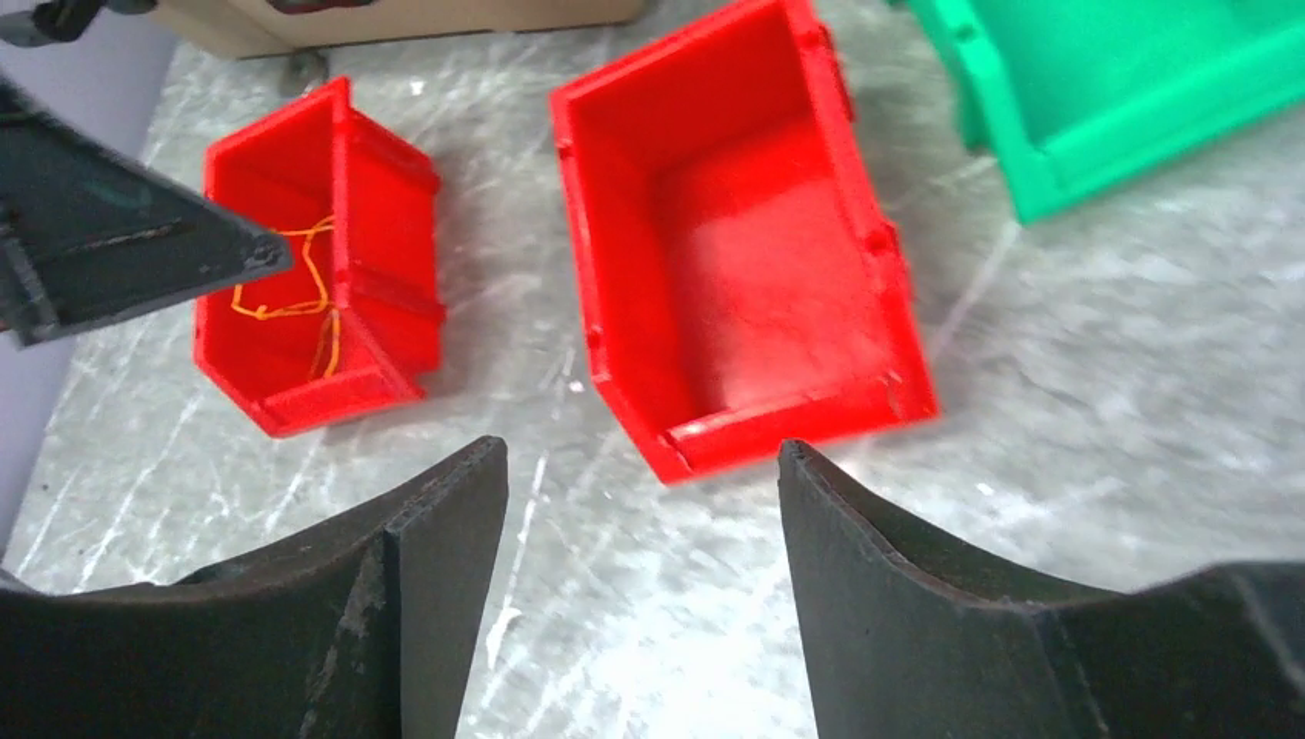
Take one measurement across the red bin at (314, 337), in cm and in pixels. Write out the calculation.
Real span ≈ 18.8 cm
Opposite edges: (310, 94), (322, 424)
Span in the image = √((322 − 310)² + (424 − 94)²) = 330 px
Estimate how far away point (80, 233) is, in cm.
20.7
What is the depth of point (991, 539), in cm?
26.6
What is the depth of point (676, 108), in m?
0.314
